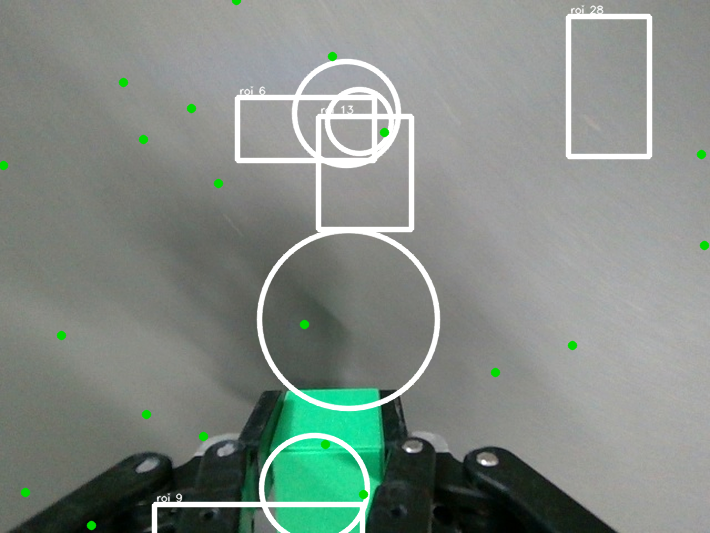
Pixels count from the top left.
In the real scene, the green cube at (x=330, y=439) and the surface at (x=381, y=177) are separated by 9 centimetres, point to point.
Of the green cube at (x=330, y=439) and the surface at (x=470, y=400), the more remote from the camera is the surface at (x=470, y=400).
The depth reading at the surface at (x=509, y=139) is 15 centimetres.
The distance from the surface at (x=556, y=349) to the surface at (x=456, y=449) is 6 centimetres.
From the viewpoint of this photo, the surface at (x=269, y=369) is 18 centimetres away.
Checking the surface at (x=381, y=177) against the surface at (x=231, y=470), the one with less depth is the surface at (x=231, y=470).
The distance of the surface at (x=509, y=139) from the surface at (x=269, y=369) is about 13 centimetres.
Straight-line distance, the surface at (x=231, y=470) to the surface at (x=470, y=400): 12 centimetres.
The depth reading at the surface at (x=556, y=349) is 18 centimetres.
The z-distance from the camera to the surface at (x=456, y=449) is 20 centimetres.
